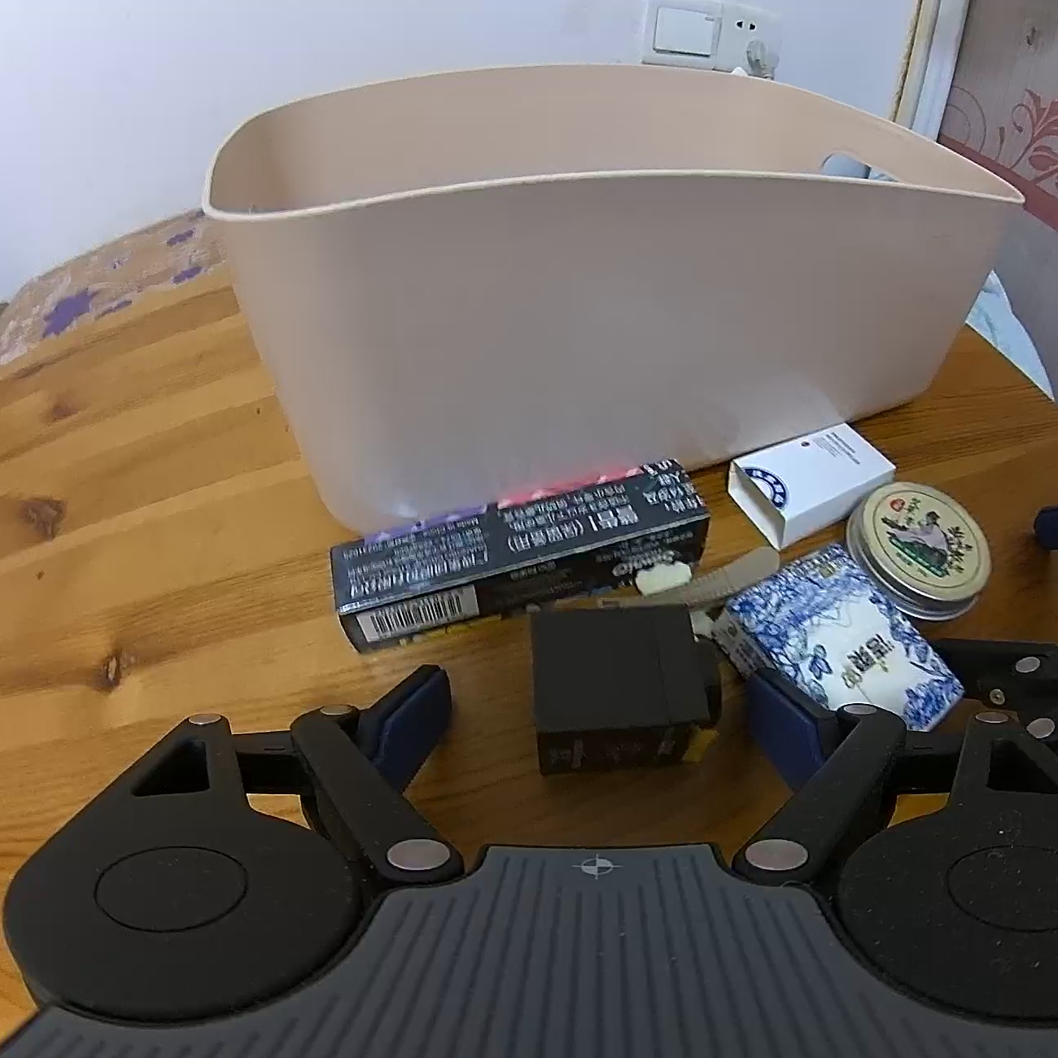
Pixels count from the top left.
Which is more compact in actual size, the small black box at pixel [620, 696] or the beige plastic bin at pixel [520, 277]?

the small black box

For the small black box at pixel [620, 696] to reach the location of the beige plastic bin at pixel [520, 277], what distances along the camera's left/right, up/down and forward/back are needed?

left: 0.8 inches / up: 3.5 inches / back: 0.4 inches

